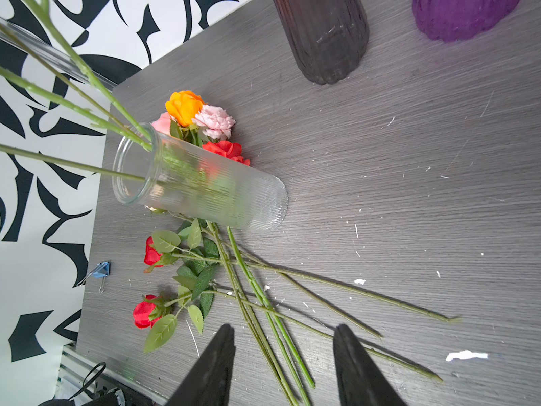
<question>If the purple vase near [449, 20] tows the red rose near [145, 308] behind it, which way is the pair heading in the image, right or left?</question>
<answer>right</answer>
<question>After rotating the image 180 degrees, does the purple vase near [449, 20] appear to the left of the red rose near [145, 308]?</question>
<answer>yes</answer>
